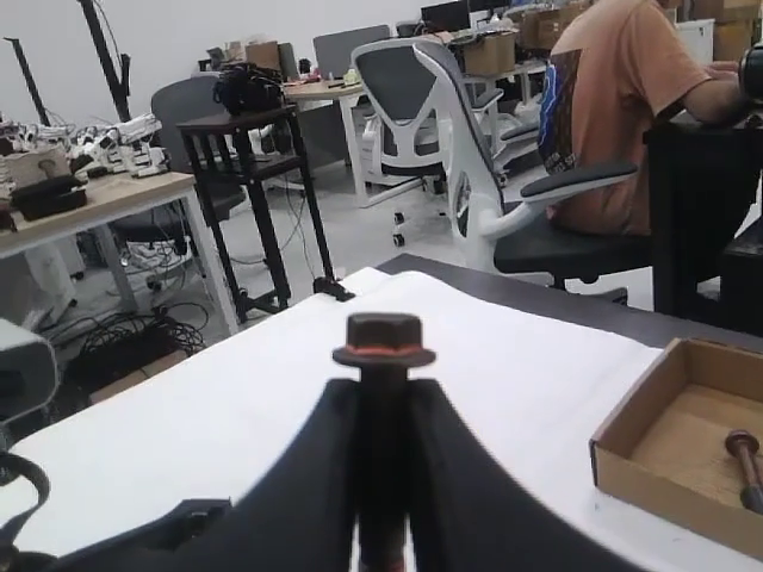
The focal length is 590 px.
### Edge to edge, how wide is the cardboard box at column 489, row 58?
0.9 ft

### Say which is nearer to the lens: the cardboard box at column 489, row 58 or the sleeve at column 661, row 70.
the sleeve

